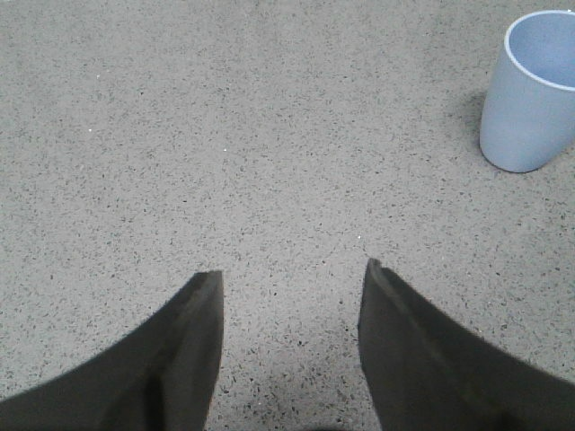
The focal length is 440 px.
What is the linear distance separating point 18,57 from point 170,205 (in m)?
0.285

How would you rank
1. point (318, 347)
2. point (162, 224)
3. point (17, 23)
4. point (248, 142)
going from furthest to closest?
point (17, 23) > point (248, 142) > point (162, 224) > point (318, 347)

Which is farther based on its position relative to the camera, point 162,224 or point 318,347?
point 162,224

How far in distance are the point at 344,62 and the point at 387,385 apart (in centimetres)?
39.5

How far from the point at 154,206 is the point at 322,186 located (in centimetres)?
14.4

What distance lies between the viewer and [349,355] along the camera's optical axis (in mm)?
298

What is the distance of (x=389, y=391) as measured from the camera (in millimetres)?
97

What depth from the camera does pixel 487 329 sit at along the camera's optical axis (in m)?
0.300

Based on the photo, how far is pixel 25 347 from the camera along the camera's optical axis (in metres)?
0.318

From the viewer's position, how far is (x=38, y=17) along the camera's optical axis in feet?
1.746

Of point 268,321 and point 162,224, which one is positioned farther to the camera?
point 162,224

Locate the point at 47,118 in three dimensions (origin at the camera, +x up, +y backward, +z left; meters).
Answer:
(0.077, -0.440, 0.239)

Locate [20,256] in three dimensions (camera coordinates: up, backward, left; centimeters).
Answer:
(-4.9, -35.8, 21.6)

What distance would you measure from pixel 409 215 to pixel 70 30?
435mm

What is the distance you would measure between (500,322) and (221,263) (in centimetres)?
20.3

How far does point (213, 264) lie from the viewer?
34.1cm

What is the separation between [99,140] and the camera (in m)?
0.419

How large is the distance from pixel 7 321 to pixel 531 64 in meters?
0.439

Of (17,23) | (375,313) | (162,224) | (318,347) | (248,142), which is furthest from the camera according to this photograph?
(17,23)

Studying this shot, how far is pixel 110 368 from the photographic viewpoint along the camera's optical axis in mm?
72

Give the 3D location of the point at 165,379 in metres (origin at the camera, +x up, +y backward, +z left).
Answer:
(-0.032, -0.077, 0.021)

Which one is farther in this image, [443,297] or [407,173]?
[407,173]

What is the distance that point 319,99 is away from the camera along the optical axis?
1.395 ft
